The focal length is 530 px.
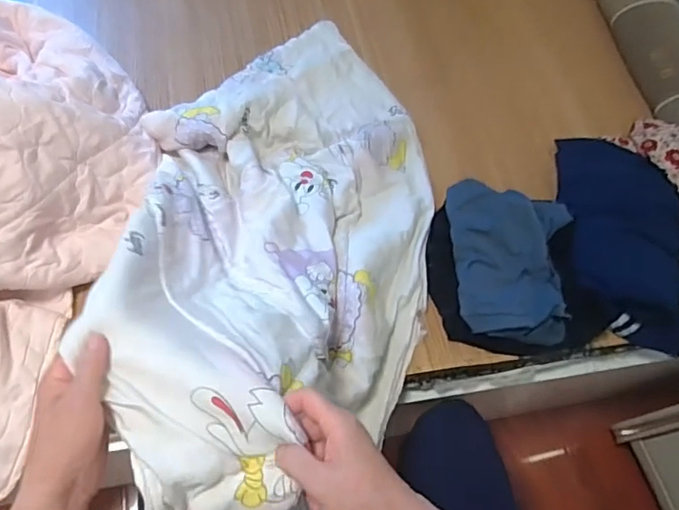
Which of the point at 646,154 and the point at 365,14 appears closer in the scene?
the point at 646,154

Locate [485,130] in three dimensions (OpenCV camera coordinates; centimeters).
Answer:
(27.1, -23.9, 103.3)

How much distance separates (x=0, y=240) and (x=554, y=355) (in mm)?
796

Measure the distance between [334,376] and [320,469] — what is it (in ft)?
0.979

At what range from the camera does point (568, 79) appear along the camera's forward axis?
1.114 metres

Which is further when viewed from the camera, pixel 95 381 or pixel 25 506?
pixel 95 381

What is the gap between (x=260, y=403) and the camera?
1.390 ft

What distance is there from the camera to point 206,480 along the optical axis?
414 mm

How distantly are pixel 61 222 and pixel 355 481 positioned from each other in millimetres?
553

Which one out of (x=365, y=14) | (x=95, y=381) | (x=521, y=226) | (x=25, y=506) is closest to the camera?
(x=25, y=506)

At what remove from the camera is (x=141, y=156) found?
795mm

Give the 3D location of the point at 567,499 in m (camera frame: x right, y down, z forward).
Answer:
(0.444, 0.483, 1.143)

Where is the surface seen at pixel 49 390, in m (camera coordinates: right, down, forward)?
(-0.225, 0.104, 0.395)

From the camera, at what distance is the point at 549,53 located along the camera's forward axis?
1.153 metres

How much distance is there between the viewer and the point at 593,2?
1228 millimetres

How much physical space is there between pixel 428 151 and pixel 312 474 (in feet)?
2.403

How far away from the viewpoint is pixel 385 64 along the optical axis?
1069mm

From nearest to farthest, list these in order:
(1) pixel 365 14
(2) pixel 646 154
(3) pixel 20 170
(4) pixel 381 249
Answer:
1. (3) pixel 20 170
2. (4) pixel 381 249
3. (2) pixel 646 154
4. (1) pixel 365 14

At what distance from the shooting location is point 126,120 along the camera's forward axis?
31.68 inches

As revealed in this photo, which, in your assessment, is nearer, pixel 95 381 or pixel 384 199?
pixel 95 381

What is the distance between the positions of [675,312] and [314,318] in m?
0.576

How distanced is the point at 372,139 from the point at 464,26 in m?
0.444

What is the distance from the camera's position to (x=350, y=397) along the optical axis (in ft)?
2.185
